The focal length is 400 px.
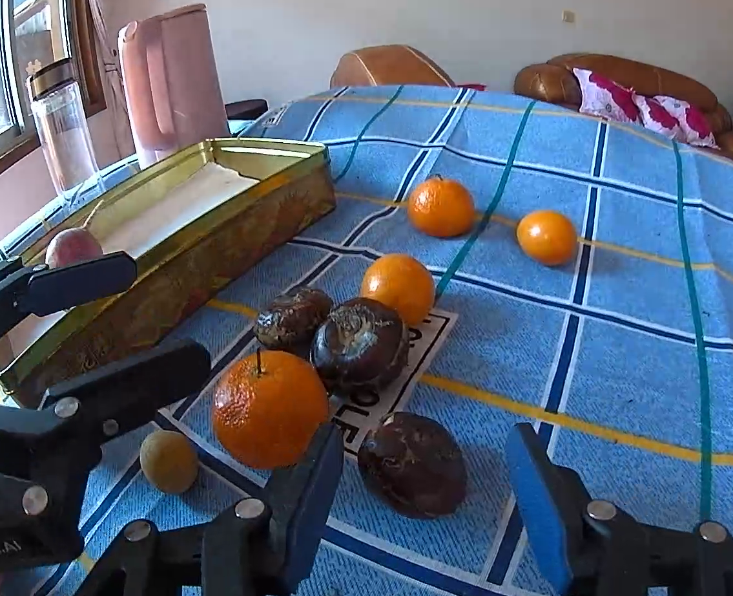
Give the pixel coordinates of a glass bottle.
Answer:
(62,130)

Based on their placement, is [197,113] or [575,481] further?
[197,113]

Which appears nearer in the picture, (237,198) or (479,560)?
(479,560)

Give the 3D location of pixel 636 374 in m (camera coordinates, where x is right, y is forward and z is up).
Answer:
(0.129, 0.156, -0.035)

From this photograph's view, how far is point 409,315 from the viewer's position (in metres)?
0.188

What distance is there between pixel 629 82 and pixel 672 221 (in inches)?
106.42

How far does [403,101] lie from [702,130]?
110.13 inches

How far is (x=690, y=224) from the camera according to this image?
0.235 metres

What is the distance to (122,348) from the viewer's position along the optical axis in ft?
0.646

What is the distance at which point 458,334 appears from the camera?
0.192 m

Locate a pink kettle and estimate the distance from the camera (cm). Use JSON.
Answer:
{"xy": [172, 77], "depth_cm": 38.2}

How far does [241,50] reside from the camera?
2.027 m

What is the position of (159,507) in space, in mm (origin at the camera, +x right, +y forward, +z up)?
(-91, 133, -84)

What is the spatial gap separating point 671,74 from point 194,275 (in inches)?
133.15

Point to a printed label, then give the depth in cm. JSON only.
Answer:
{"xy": [410, 375], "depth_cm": 17.6}

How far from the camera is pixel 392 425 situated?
12.4 centimetres

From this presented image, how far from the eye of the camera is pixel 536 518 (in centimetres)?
7.4

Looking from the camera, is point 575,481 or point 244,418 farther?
point 244,418

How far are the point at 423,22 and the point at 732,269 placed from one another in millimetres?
2514

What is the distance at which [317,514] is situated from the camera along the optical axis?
8.6 cm
